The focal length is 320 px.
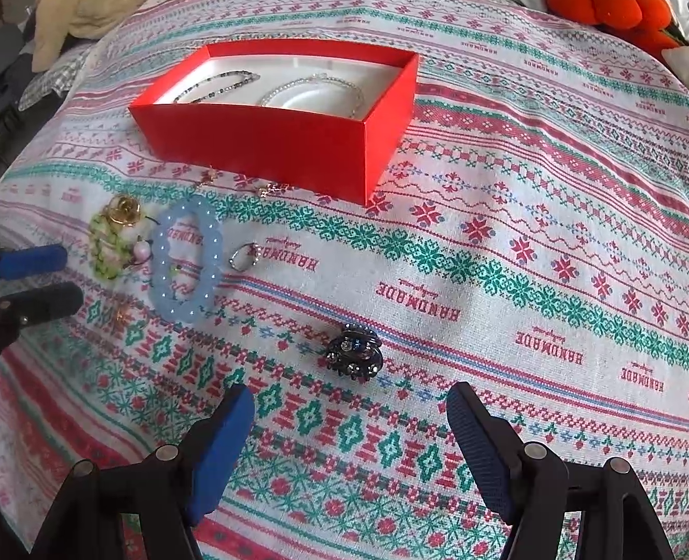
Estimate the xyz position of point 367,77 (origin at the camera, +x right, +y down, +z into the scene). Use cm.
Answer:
(1.3, -12.8, 17.2)

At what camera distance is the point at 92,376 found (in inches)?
4.92

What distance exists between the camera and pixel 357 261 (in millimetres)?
153

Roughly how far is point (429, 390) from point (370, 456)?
0.125ft

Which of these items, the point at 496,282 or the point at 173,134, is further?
the point at 173,134

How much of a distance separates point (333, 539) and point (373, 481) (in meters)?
0.03

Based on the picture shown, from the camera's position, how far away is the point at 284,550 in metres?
0.09

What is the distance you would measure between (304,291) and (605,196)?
215 millimetres

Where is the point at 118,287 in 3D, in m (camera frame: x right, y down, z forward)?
(-0.137, 0.002, 0.159)

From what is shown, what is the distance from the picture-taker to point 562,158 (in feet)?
0.59

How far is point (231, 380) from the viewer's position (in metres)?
0.13

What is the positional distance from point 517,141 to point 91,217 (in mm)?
310

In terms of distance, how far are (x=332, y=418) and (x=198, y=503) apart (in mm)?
71

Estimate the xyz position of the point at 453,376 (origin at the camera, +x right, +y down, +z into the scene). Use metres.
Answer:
(0.048, 0.041, 0.130)

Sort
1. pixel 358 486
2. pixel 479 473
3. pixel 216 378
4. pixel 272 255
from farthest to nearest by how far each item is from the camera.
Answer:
pixel 272 255 > pixel 216 378 > pixel 358 486 > pixel 479 473

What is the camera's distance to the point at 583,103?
0.22 meters

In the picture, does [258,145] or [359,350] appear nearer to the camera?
[359,350]

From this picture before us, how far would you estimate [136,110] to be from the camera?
0.16 m

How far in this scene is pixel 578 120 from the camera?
0.690ft

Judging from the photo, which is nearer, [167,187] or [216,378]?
[216,378]

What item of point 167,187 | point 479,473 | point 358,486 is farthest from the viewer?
point 167,187

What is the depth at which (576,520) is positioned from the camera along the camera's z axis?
0.09 meters

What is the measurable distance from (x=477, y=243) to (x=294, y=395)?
0.11 m
